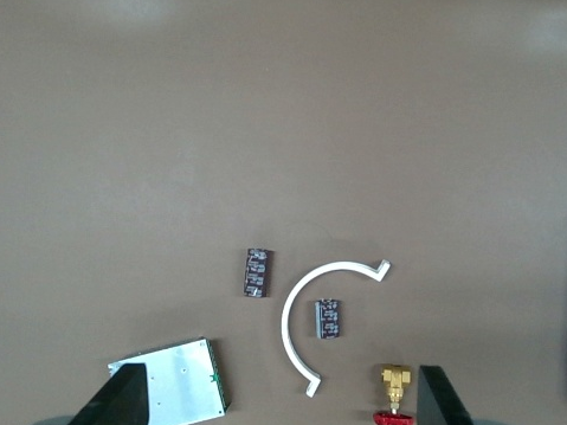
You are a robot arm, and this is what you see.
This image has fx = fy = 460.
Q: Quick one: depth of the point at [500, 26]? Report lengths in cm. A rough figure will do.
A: 61 cm
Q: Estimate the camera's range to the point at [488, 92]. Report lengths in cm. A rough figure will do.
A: 60 cm
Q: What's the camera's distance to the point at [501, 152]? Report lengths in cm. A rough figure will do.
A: 60 cm
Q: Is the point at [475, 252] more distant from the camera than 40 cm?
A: yes
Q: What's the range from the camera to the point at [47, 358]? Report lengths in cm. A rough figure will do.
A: 64 cm
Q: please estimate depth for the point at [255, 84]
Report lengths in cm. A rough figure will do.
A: 63 cm
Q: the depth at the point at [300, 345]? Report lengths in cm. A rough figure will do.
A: 61 cm
